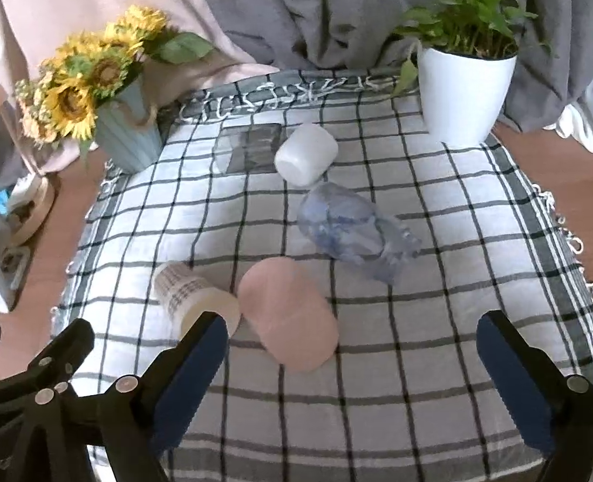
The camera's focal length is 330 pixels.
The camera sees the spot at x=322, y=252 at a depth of 37.7 centimetres.
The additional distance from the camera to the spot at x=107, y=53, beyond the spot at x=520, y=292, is 6.4 centimetres.
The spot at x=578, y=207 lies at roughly 33.2 centimetres from the camera.
